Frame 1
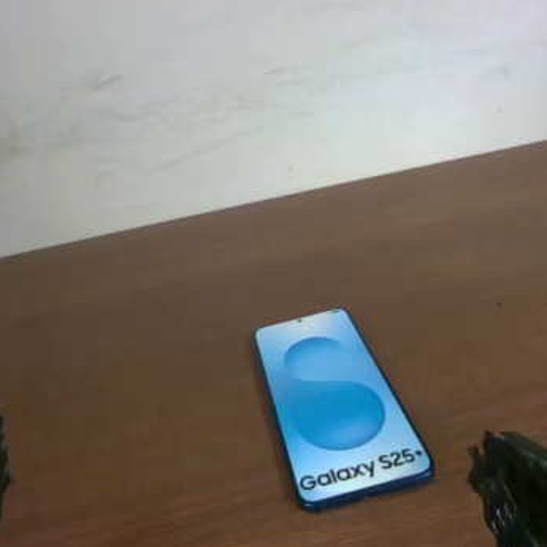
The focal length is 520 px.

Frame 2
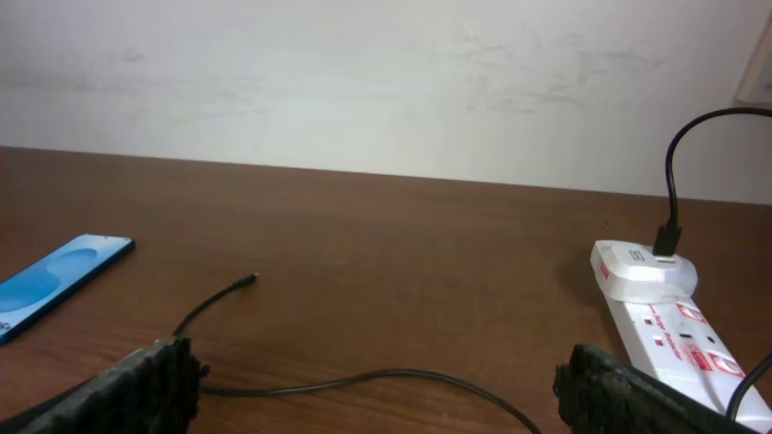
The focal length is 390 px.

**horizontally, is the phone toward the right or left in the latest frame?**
Left.

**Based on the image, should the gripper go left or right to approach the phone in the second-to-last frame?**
Right.

